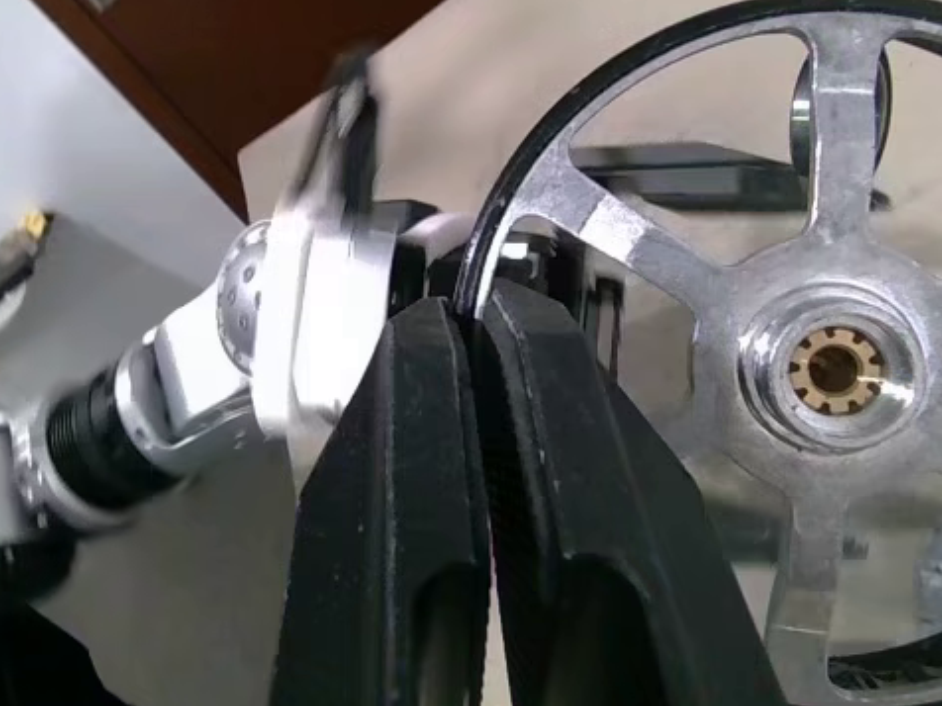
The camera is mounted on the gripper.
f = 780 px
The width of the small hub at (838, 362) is 0.011 meters.
